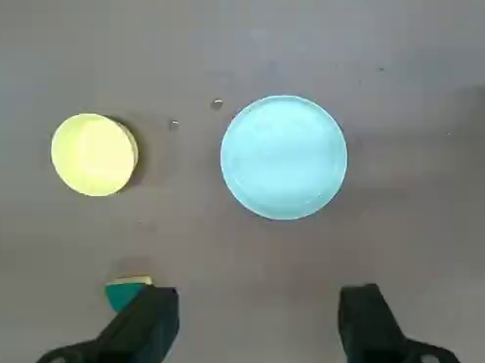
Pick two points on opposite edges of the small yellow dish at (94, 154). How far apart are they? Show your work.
Physical span ≈ 11.4 cm
Edge pixels: (75, 189), (110, 119)
Apparent span = √((110 - 75)² + (189 - 119)²) = 78 px
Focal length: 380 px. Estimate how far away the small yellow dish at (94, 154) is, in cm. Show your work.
Distance from the camera = focal length · physical span / apparent span = 380 · 11.4 / 78 = 55.5 cm
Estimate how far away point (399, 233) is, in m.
0.587
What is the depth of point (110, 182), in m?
0.565
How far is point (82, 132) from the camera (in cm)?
55.7
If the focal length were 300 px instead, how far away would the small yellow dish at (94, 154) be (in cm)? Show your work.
Distance from the camera = focal length · physical span / apparent span = 300 · 11.4 / 78 = 43.8 cm
